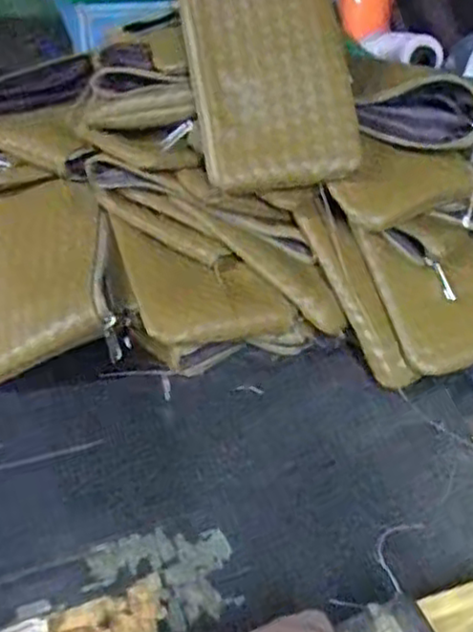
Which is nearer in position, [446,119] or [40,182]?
[446,119]

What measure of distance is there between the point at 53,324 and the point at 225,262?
144 mm

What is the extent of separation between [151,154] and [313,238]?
0.477 ft

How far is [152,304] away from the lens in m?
0.513

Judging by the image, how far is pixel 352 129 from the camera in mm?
507

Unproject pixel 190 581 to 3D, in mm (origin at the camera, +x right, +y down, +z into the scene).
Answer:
(-27, 158, 434)

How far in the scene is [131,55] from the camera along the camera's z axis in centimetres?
60.1

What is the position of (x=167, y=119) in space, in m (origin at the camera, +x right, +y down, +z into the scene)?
(-0.055, -0.156, 0.563)

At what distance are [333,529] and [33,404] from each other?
0.757 ft

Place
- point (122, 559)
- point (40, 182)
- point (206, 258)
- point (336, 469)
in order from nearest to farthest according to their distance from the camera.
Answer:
point (122, 559) < point (336, 469) < point (206, 258) < point (40, 182)

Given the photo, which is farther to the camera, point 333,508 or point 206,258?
point 206,258

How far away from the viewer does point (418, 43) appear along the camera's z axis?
75.2cm

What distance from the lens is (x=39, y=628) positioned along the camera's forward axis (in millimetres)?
407

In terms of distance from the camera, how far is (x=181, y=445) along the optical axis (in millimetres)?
508

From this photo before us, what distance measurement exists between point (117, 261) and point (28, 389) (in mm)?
115

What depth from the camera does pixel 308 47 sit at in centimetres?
52.3

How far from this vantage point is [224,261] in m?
0.564

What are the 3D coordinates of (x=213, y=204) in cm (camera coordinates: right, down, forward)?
(-1.7, -8.4, 53.1)

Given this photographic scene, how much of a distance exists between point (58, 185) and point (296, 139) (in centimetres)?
22.1

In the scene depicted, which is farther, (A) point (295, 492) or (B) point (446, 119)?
(B) point (446, 119)

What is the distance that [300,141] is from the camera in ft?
1.676

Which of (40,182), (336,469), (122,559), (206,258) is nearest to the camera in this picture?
(122,559)

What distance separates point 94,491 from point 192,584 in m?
0.092
